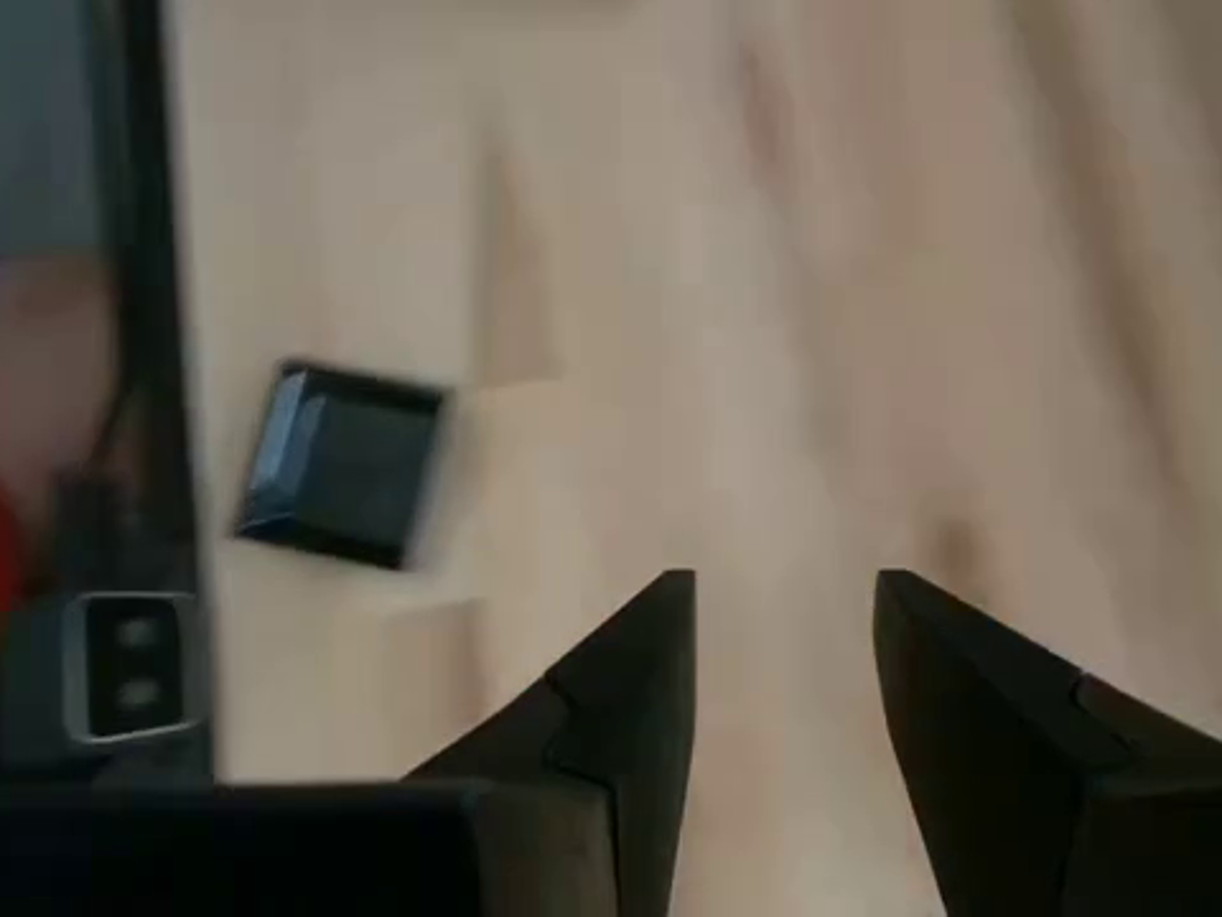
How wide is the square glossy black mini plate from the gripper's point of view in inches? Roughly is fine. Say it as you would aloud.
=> two inches
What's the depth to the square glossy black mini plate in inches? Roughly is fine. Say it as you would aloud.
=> eleven inches
